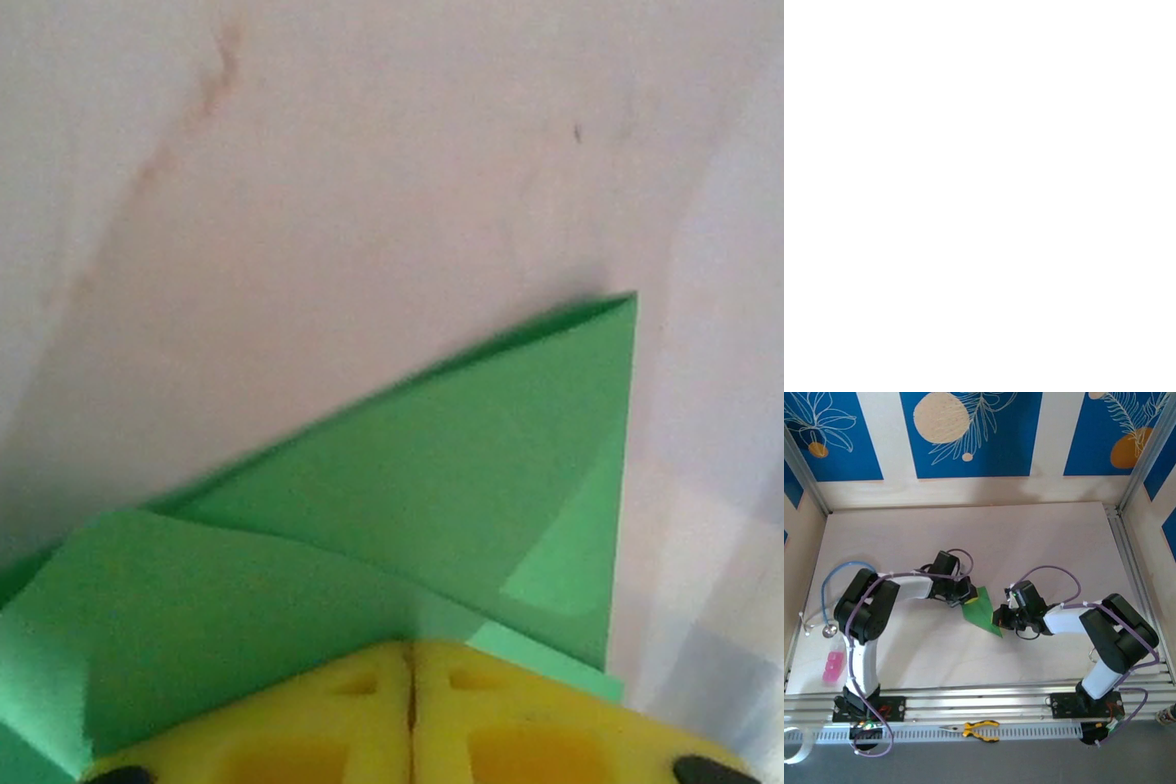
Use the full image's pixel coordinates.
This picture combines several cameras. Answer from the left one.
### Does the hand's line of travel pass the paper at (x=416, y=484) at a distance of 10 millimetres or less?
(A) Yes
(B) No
(B) No

